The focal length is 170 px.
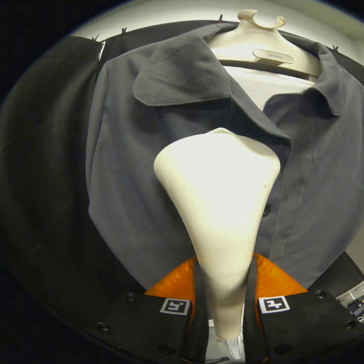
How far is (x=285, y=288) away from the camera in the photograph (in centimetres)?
6.8

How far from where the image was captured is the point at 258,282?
0.084 metres

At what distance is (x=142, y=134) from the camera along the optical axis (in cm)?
17.3

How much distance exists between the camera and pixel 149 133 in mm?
172
